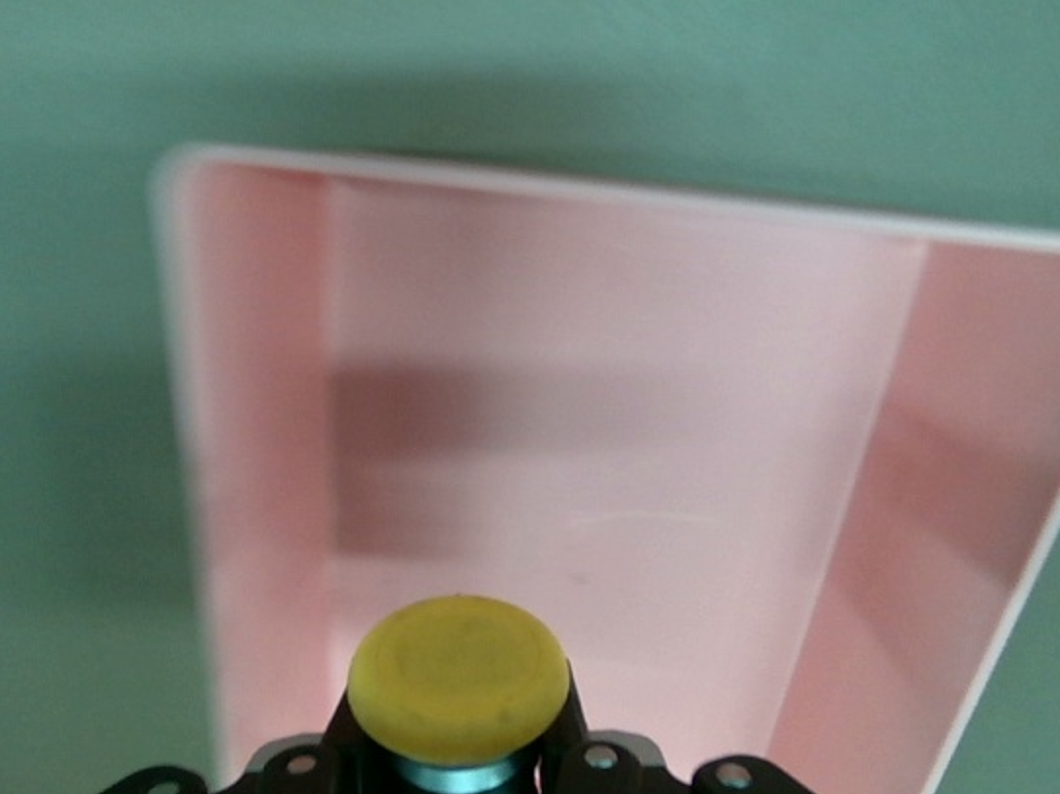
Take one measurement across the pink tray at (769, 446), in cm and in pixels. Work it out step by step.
Real size ≈ 24.0 cm
Edges: (188, 451), (1047, 549)
Size in the image = √((1047 − 188)² + (549 − 451)²) = 865 px
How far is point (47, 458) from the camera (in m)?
0.34
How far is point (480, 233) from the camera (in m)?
0.28
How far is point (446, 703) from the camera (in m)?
0.13
